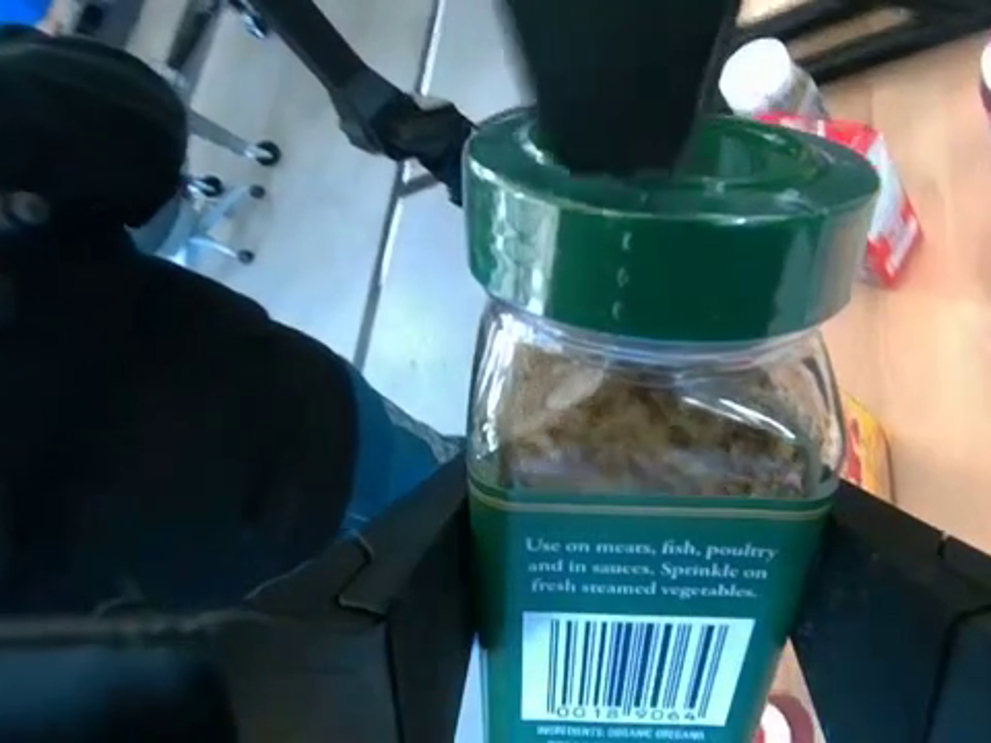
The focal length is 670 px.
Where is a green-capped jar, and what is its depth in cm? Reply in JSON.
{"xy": [655, 405], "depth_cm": 6.9}
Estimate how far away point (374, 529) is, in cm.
7.6
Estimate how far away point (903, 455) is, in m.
0.396
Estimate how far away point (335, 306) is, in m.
2.513
